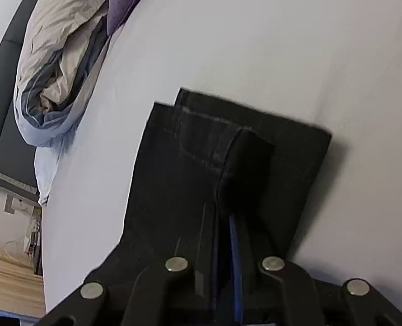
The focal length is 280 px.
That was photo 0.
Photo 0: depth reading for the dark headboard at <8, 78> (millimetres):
1636
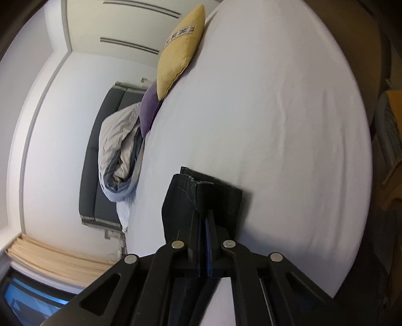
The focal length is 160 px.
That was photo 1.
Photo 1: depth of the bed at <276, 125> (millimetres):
143
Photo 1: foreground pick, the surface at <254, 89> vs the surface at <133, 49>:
surface at <254, 89>
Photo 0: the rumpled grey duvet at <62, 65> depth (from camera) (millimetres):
975
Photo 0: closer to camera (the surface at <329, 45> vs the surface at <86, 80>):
surface at <329, 45>
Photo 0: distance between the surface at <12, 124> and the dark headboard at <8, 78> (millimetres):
342
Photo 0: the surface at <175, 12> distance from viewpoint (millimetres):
456
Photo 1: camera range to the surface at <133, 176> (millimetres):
1020
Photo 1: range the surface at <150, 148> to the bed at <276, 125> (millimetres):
769
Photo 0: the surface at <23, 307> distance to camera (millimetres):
1374
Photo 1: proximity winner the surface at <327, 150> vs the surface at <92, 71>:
surface at <327, 150>
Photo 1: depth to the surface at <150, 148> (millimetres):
817
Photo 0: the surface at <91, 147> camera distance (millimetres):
629
